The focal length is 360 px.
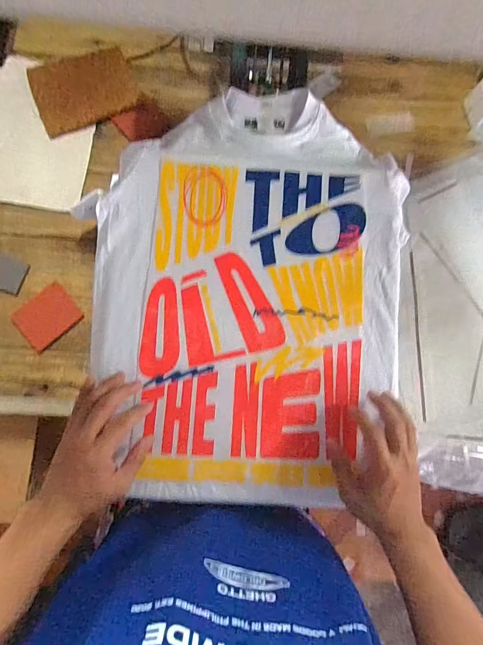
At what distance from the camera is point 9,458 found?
66.3 centimetres

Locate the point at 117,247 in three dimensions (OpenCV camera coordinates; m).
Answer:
(-0.164, -0.100, 0.477)

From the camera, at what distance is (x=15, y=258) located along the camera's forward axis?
1.966 ft

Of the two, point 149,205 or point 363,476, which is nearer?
point 363,476

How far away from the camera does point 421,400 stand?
0.61 meters

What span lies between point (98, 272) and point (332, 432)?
36.9 cm

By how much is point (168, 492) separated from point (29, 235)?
473 millimetres

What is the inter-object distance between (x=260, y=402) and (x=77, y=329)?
33.6 cm

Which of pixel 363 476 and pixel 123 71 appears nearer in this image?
pixel 363 476

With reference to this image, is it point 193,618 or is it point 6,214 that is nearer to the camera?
point 193,618

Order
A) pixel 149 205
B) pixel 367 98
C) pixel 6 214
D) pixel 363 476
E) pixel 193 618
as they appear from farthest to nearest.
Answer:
pixel 367 98
pixel 6 214
pixel 149 205
pixel 363 476
pixel 193 618

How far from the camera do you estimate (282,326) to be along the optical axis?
0.48m

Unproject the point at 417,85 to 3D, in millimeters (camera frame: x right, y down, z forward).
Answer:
(341, -458, 698)

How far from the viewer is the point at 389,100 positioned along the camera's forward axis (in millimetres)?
695

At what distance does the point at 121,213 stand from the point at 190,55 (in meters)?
0.41

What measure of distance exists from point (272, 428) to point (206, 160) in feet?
1.22

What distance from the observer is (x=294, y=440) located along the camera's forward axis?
0.46 meters

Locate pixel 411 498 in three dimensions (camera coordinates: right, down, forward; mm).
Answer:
(188, 194, 398)

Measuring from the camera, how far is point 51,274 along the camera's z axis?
0.60 m

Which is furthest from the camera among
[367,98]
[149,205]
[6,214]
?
[367,98]

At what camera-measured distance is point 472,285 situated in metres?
0.65

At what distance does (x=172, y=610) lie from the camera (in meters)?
0.26

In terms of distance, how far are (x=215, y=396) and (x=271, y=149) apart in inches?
14.27
